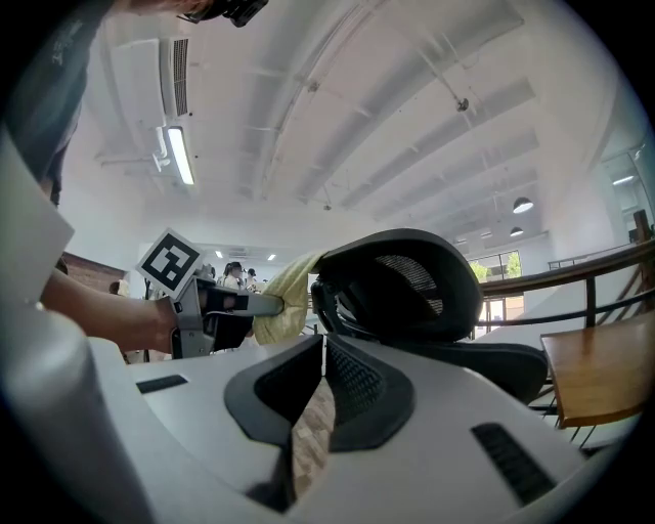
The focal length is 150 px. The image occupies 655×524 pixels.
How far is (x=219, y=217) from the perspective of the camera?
11.510 ft

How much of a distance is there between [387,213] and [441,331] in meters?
5.368

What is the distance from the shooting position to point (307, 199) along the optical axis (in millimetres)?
4025

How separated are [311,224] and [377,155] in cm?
257.2

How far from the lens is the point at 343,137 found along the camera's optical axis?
2411 millimetres

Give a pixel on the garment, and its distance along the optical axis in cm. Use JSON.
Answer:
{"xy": [287, 299], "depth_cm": 21.2}

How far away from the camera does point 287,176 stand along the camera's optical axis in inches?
127.52

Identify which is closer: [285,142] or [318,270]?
[318,270]

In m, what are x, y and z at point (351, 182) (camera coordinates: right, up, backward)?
(0.615, 2.005, -3.718)

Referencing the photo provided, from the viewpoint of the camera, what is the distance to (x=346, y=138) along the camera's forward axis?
2.435m

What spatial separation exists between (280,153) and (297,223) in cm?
211.4

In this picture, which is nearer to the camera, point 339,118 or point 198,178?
point 339,118

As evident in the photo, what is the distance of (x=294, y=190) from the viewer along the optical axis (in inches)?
148.15

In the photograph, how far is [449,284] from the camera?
0.524 feet

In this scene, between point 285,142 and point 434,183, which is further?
point 434,183

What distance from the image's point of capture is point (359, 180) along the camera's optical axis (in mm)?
3640

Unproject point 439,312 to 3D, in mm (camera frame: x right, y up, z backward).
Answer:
(146, -68, -171)

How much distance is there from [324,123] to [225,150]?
185.0cm
